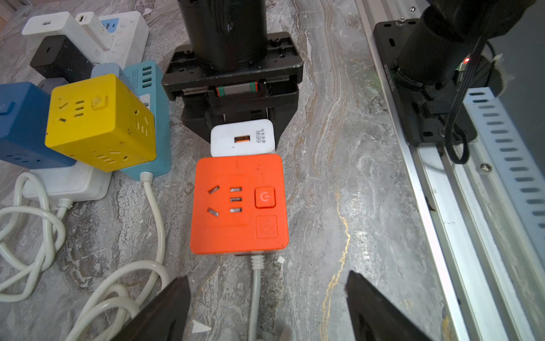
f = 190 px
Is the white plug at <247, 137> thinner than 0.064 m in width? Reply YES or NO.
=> YES
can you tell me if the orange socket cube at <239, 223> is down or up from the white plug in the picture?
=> Down
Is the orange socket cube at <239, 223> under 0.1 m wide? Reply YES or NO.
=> YES
